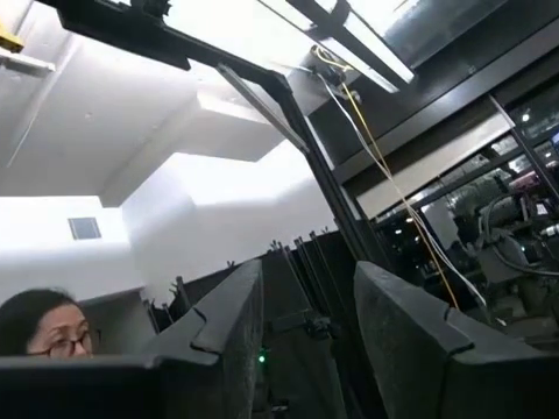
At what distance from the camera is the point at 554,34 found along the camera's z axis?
9.218ft

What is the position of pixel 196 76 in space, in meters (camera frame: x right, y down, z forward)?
(-0.630, -1.008, 2.838)

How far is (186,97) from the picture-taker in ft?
9.878

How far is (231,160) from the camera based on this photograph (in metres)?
3.804

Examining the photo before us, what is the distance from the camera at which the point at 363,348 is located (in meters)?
2.894

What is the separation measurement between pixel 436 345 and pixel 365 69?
233.4 cm

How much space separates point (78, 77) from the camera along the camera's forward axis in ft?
7.804

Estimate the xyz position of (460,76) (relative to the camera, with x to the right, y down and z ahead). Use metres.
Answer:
(1.540, -1.135, 3.186)

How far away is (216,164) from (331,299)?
64.27 inches

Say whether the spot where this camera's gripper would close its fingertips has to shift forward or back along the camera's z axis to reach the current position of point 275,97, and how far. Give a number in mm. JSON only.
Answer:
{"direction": "forward", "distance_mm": 868}

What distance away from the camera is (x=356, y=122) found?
12.196 ft

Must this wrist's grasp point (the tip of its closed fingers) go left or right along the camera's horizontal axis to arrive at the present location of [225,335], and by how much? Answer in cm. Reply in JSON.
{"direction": "left", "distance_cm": 1.9}

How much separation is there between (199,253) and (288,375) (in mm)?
1191

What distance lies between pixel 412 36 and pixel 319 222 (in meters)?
1.694

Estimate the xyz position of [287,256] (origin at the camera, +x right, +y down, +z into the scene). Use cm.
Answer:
(6.0, 37.1, 297.5)

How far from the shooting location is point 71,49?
214.2 centimetres

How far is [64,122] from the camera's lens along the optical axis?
2.684 meters

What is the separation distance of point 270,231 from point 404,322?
321.1 centimetres

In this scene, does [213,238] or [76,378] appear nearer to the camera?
[76,378]

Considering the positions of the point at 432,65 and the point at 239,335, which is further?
the point at 432,65

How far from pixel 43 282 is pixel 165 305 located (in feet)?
3.361

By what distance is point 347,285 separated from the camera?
3.053 m

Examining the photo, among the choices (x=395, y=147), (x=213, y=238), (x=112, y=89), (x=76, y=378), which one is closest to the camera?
(x=76, y=378)

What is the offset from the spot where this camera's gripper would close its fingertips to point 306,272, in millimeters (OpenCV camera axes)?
(211, 494, 2939)

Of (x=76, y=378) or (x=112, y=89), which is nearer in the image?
(x=76, y=378)

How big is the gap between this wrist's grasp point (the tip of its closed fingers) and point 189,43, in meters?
0.769

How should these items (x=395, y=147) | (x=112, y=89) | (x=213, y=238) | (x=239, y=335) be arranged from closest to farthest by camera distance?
(x=239, y=335)
(x=112, y=89)
(x=213, y=238)
(x=395, y=147)
